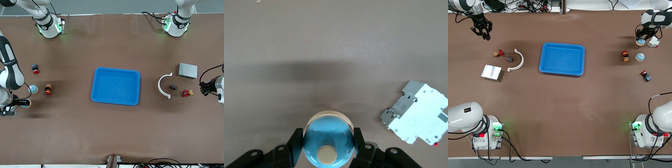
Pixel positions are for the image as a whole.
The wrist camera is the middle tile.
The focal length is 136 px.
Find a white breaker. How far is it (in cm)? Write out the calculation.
Position in the image: (416, 112)
Edge pixels: (401, 139), (438, 91)
Size in pixels = √((438 − 401)² + (139 − 91)²) = 61 px
Actual size ≈ 7.7 cm
Distance from the camera = focal length × actual size / size in pixels = 136 × 7.7 / 61 = 17.2 cm
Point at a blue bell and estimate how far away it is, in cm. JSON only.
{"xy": [328, 141], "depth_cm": 13.6}
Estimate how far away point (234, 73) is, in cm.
20.0
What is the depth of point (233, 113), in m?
0.210
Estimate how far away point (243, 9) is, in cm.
18.6
